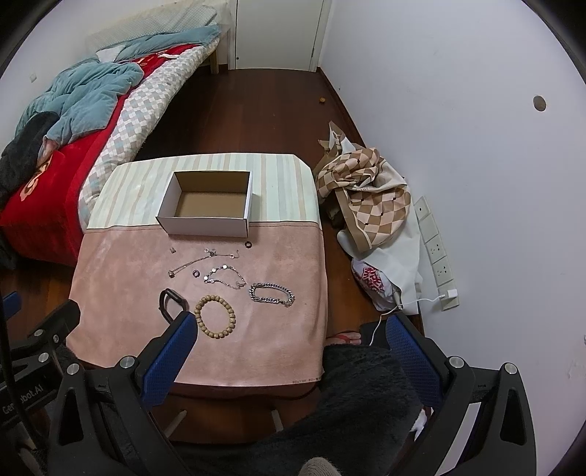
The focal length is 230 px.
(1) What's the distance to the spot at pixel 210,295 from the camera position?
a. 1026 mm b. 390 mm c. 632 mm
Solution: b
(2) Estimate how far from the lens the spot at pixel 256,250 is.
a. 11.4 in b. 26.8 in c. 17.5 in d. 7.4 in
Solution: c
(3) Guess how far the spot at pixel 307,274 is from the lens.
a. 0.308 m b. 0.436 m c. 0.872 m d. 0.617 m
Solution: b
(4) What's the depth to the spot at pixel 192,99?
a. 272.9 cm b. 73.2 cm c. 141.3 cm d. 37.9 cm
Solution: c
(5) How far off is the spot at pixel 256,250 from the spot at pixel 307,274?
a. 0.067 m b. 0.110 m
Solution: b
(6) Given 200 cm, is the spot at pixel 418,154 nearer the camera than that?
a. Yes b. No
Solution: a
